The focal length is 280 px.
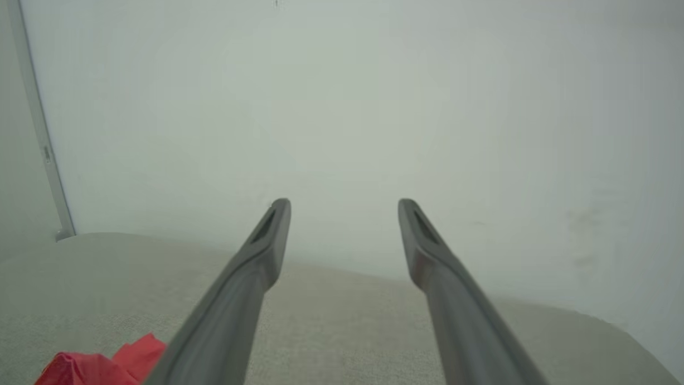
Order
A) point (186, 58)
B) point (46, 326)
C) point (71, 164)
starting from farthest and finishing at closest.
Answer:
point (71, 164), point (186, 58), point (46, 326)

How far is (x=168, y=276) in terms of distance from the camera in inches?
17.74

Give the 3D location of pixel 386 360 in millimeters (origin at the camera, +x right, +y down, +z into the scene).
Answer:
(50, 193, 309)

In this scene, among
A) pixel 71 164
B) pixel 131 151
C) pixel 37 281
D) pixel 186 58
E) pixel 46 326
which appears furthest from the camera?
pixel 71 164

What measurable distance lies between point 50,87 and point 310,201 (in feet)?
2.942

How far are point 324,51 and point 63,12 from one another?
0.781 m

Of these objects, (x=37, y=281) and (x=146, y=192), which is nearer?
(x=37, y=281)

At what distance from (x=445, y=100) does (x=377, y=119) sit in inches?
5.24

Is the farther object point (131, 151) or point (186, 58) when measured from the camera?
point (131, 151)

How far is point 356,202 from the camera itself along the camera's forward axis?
617mm

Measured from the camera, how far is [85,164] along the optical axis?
0.823 meters

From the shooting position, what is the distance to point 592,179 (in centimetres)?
48.6

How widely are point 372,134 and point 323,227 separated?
0.807ft

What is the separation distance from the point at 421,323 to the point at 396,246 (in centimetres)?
25.4

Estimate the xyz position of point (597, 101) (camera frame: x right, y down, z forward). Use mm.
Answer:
(443, -157, 452)

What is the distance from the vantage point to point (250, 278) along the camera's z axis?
72mm

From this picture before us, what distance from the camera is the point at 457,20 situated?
47.5cm

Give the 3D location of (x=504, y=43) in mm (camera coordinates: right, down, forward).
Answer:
(285, -262, 466)

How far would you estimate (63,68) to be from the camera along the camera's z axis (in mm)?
743

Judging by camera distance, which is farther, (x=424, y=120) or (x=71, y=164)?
(x=71, y=164)

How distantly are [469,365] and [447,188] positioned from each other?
539mm

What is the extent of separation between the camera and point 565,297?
553 millimetres

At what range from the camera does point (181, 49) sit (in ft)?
2.061
